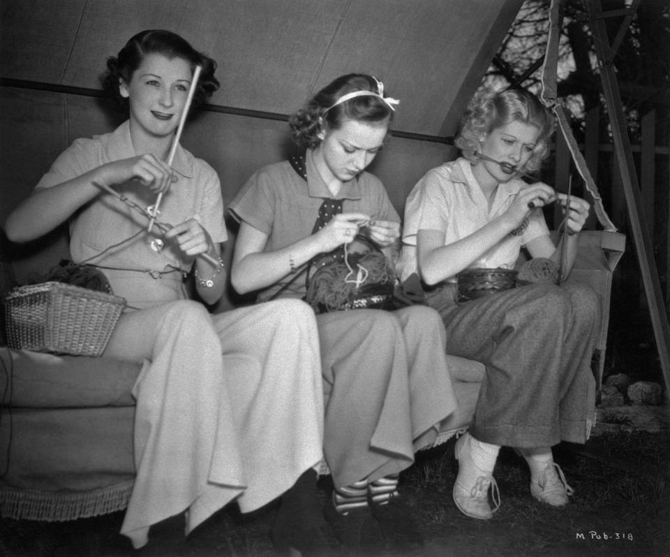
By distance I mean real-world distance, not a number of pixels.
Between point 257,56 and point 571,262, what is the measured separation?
1.45m

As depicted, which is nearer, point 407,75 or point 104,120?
point 104,120

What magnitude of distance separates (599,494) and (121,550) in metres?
1.55

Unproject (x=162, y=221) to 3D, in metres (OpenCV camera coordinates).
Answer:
(-0.55, -0.18, 2.32)

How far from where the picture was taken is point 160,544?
6.26ft

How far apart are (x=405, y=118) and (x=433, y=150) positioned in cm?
20

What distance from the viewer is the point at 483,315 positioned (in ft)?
7.50

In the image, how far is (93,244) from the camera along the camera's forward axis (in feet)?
7.37

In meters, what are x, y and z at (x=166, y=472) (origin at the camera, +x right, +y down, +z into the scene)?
(-0.39, 0.45, 1.70)

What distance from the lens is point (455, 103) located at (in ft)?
10.9

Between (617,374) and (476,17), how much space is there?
2184mm

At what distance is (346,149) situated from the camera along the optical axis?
7.67 ft

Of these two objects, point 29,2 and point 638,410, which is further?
point 638,410

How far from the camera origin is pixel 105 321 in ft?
5.97

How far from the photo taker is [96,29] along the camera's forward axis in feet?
8.53

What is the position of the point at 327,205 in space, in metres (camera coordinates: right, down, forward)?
(-0.02, -0.25, 2.47)

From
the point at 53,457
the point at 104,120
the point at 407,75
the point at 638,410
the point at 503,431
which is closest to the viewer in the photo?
the point at 53,457

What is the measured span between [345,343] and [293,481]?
40cm

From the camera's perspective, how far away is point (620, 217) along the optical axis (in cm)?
447

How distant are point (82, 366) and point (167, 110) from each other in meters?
0.89

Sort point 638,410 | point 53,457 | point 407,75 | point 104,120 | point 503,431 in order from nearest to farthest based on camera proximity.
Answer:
point 53,457
point 503,431
point 104,120
point 407,75
point 638,410

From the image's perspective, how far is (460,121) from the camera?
336 cm

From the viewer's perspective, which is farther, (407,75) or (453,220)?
(407,75)
